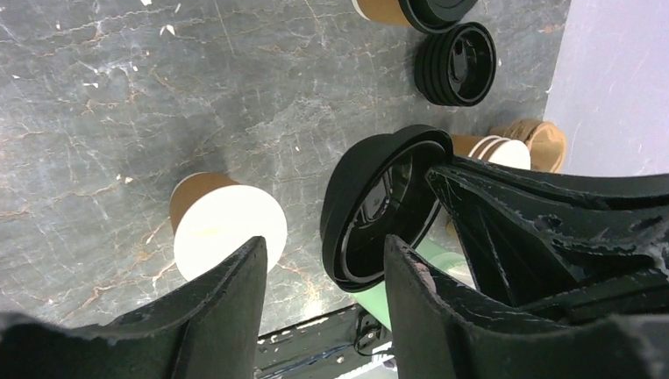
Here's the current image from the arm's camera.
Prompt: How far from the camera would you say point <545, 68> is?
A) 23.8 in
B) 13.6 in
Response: A)

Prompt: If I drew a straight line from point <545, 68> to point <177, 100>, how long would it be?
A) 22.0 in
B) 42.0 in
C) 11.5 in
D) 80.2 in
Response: A)

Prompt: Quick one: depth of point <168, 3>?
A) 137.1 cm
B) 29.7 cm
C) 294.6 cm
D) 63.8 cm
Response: B)

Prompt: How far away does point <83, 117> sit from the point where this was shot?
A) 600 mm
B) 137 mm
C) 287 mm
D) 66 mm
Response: C)

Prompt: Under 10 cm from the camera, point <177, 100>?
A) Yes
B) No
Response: B)

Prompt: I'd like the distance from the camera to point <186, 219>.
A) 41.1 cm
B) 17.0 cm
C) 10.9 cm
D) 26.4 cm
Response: D)

